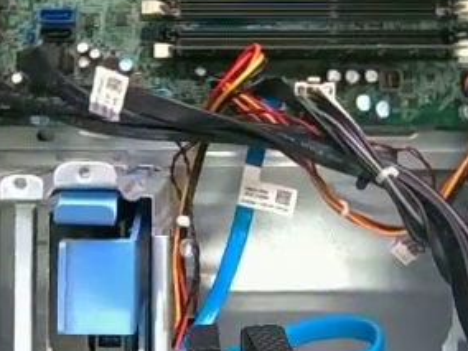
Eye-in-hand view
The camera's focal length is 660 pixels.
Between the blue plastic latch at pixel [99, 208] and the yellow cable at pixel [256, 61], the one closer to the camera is the blue plastic latch.
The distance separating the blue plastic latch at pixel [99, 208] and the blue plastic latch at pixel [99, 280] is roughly 2.1 cm.
